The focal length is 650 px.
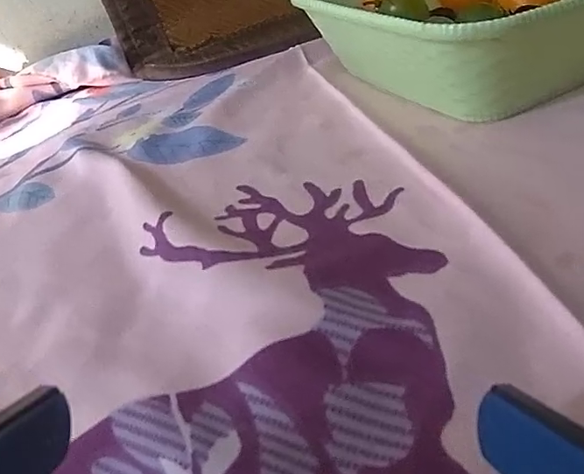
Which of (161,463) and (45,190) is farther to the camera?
(45,190)

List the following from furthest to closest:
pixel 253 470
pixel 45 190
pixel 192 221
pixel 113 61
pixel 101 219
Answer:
pixel 113 61 → pixel 45 190 → pixel 101 219 → pixel 192 221 → pixel 253 470

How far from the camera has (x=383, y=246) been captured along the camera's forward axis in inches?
9.12

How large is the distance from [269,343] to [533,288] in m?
0.084

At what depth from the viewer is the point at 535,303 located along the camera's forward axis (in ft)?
0.621

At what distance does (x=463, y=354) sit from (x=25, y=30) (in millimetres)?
453

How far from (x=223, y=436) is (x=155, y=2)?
40.5cm

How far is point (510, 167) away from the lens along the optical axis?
0.831 ft

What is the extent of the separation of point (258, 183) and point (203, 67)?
191 millimetres

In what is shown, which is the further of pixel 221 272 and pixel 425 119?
pixel 425 119

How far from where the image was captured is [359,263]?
22.7 centimetres

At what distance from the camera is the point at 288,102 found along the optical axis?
1.147 feet

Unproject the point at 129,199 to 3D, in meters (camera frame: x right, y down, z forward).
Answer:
(-0.075, -0.017, 0.293)

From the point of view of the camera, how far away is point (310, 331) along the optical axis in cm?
20.1

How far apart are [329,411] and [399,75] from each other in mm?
184

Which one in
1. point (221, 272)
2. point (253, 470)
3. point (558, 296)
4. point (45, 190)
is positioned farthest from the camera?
point (45, 190)

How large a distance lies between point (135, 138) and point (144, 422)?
0.208 metres

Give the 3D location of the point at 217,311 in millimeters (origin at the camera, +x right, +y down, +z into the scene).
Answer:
(-25, 25, 219)

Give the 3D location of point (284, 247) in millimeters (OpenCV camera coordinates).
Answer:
(-3, 4, 243)

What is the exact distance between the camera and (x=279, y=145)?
310mm

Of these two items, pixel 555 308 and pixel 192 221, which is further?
pixel 192 221

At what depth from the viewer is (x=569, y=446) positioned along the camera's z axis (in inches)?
3.81

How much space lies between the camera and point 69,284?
258mm
